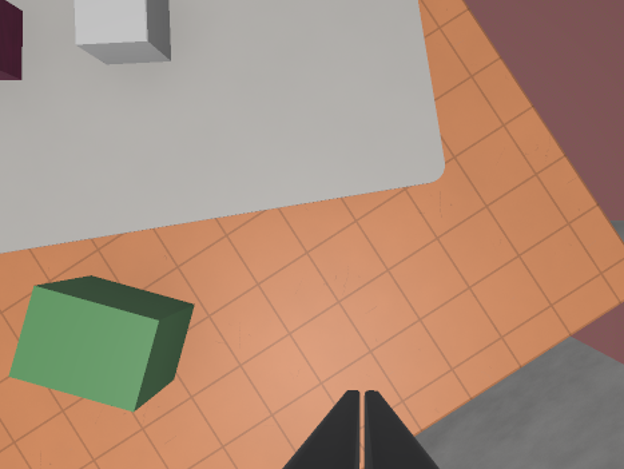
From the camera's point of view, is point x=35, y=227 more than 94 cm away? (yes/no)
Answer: no
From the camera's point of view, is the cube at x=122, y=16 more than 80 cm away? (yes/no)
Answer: no
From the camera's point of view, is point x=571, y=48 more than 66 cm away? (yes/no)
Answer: yes
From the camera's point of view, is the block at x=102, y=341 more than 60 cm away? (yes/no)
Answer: no
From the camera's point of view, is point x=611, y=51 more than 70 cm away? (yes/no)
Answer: yes
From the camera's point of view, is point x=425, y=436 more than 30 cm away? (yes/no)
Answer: yes
